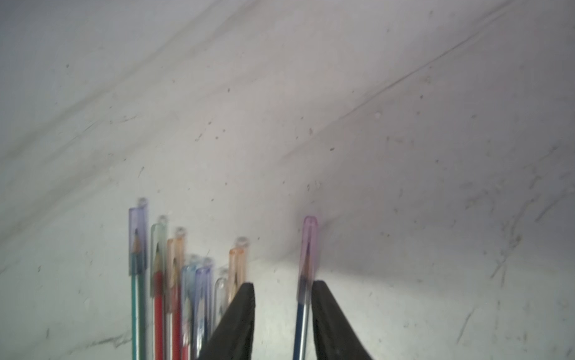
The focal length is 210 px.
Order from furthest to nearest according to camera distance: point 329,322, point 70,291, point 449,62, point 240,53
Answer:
point 70,291
point 240,53
point 449,62
point 329,322

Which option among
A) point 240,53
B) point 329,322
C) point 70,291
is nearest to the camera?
point 329,322

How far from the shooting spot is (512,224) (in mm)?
116

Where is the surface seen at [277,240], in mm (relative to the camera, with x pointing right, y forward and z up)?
(-7, 141, -37)

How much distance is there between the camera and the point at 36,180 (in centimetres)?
19.2

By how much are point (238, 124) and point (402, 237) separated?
0.126m

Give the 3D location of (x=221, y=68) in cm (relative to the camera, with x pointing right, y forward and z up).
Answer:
(-5.1, 15.5, 7.9)

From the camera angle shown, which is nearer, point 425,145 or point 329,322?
point 329,322

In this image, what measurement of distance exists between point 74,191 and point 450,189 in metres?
0.288

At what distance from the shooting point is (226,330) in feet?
0.223

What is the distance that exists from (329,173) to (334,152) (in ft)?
0.043

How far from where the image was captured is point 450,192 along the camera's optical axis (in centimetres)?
12.2

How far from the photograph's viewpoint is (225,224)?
149mm

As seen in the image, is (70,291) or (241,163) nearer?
(241,163)

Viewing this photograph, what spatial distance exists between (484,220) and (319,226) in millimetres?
89

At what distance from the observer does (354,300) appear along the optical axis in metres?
0.130

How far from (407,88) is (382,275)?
0.345 feet

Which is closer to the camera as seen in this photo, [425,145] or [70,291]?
[425,145]

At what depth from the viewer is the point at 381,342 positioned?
4.95 inches

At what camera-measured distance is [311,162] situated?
13.8cm

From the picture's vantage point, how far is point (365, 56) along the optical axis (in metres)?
0.134

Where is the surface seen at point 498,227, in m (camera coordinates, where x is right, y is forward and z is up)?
(0.113, 0.117, -0.023)

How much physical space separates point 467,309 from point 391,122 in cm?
10.4
